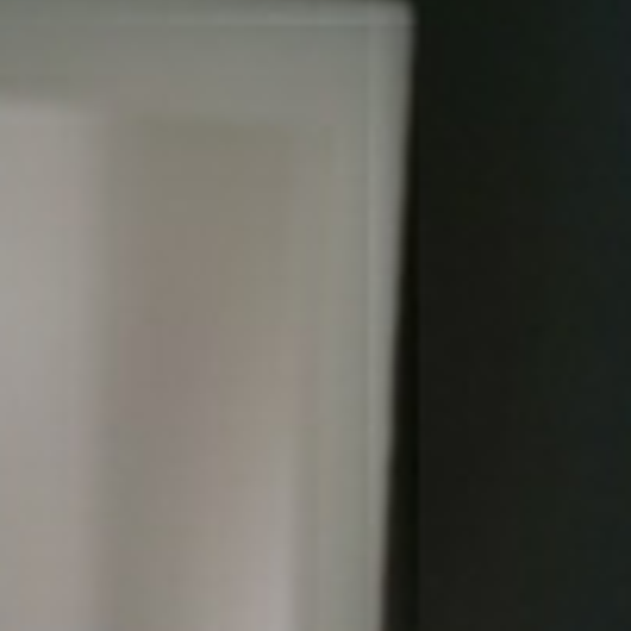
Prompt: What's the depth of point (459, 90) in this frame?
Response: Approximately 18.5 centimeters.

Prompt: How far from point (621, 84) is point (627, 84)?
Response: Just about 0.1 centimeters.

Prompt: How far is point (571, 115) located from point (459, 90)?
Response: Estimated: 2.1 centimeters.

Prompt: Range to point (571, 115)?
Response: Point (571, 115) sits about 18.9 centimeters away.

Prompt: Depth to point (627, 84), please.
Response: Close to 19.0 centimeters.

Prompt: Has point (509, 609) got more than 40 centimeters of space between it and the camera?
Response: no

